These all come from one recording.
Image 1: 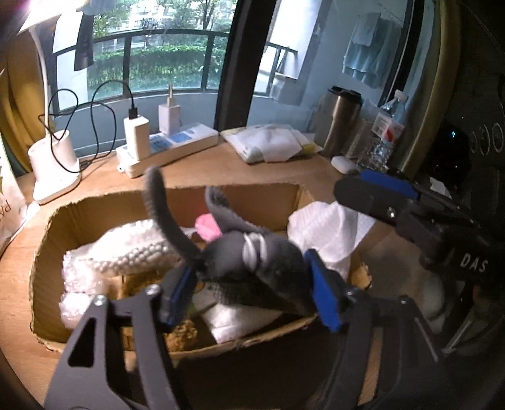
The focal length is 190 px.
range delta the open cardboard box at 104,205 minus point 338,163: -243 mm
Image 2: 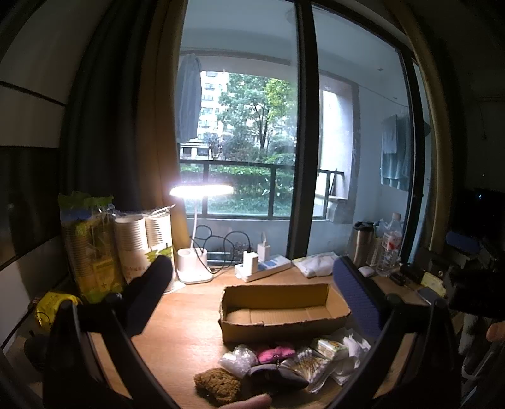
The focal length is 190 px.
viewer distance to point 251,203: 777 mm
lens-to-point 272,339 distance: 306 mm
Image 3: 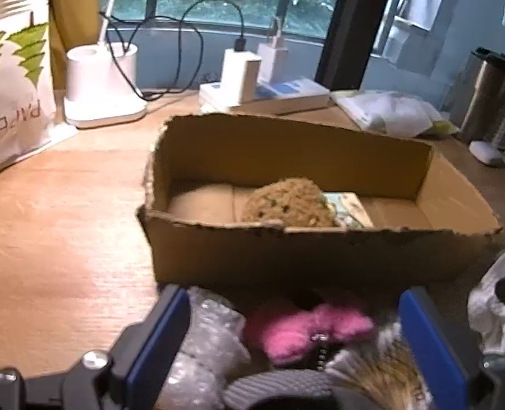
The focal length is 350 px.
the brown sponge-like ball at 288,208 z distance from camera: 230 mm
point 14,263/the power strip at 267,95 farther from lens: the power strip at 267,95
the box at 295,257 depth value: 209 mm
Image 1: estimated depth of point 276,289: 95 mm
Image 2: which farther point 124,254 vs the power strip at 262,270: the power strip at 262,270
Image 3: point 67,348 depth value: 175 mm
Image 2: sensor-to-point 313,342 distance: 280 mm
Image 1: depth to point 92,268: 92 mm
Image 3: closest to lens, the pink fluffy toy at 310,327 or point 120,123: the pink fluffy toy at 310,327
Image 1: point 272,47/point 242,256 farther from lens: point 272,47
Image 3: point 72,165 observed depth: 307 mm
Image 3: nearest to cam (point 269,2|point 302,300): point 302,300
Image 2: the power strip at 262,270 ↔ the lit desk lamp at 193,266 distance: 212 mm
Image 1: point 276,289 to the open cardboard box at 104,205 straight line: 159 mm
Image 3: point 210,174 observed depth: 310 mm
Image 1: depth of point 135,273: 113 mm
